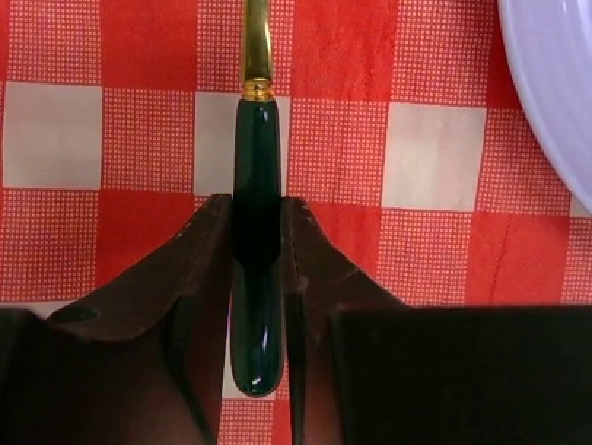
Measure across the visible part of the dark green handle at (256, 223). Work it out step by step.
Actual size ≈ 8.0 cm
Endpoints: (256, 101), (256, 396)
Apparent size = 396 − 101 = 295 px
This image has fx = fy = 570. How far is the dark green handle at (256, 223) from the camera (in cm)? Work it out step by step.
Depth = focal length × actual size / apparent size = 570 × 8.0 / 295 = 15.5 cm
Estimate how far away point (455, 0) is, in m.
0.16
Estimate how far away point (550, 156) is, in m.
0.15
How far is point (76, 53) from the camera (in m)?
0.17
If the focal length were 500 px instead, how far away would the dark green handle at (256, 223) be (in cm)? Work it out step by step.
Depth = focal length × actual size / apparent size = 500 × 8.0 / 295 = 13.6 cm
